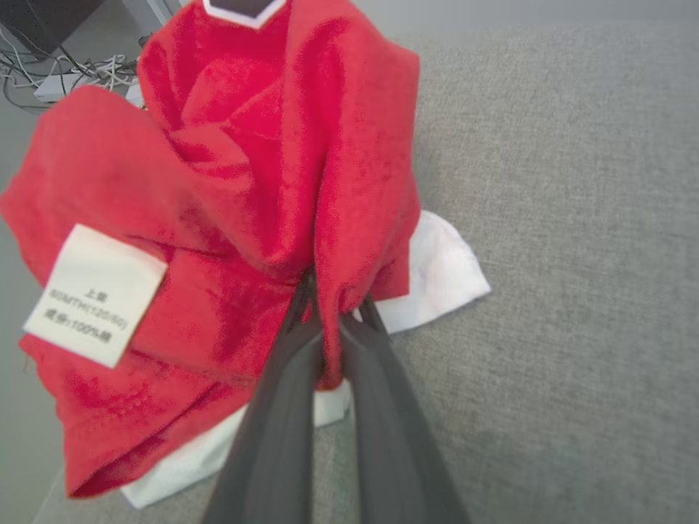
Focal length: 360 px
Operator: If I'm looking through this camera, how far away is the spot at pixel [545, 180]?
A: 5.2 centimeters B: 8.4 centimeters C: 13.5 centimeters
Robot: C
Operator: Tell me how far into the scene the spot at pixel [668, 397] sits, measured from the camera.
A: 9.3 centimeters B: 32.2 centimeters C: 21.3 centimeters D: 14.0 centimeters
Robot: A
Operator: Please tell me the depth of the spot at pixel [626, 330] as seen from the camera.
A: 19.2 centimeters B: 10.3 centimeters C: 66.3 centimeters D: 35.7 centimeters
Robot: B
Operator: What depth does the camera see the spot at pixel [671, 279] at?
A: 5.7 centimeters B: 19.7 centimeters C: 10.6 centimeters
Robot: C
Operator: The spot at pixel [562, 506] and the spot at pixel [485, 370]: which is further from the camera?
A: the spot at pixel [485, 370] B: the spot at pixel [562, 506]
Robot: A
